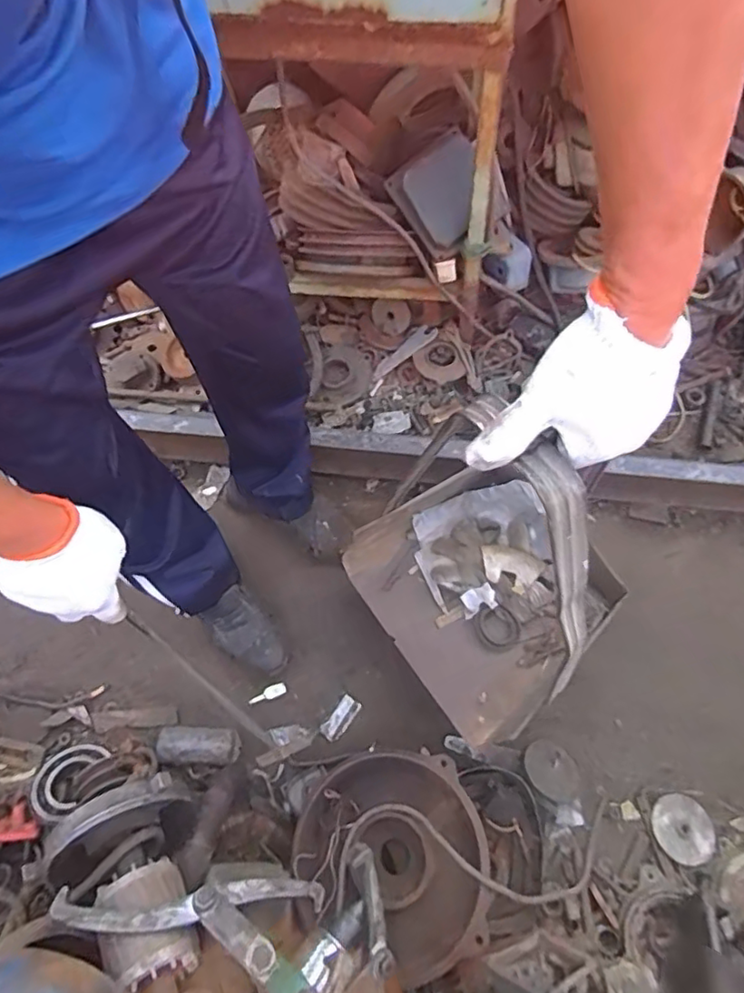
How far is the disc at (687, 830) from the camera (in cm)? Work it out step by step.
Edge pixels: (683, 794), (683, 866)
True size ≈ 11.2 cm
Apparent size = 866 - 794 = 72 px
Focal length ≈ 590 px
Depth = focal length × true size / apparent size = 590 × 11.2 / 72 = 91.8 cm
